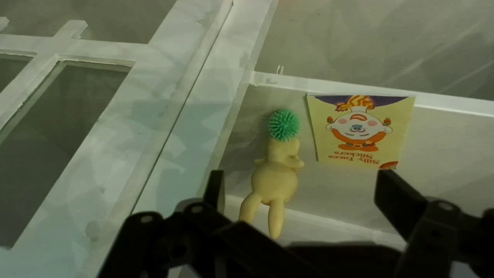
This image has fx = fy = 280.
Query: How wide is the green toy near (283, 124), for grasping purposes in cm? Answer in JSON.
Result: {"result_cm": 3.8}
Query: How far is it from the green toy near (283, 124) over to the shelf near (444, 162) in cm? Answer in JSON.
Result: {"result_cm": 19.9}
